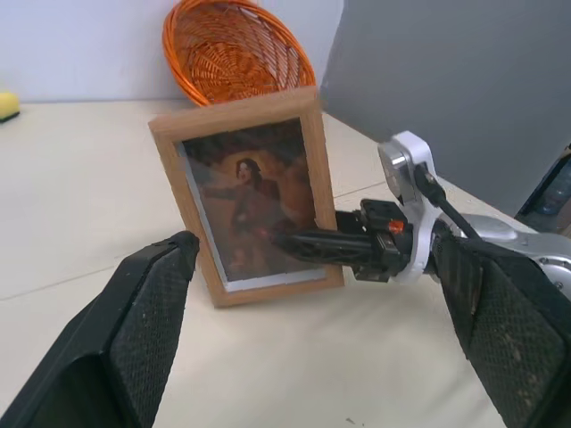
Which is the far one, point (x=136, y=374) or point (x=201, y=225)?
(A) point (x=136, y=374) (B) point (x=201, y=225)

B

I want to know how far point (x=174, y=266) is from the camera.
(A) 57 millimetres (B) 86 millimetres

B

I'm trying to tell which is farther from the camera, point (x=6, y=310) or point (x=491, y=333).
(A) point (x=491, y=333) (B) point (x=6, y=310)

B

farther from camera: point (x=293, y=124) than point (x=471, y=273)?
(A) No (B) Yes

B

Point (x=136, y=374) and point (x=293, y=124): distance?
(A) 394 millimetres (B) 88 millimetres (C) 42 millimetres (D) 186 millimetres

D

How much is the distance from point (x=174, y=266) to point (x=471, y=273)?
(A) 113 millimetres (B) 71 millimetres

B

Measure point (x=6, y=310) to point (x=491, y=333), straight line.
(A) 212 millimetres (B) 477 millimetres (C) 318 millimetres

C

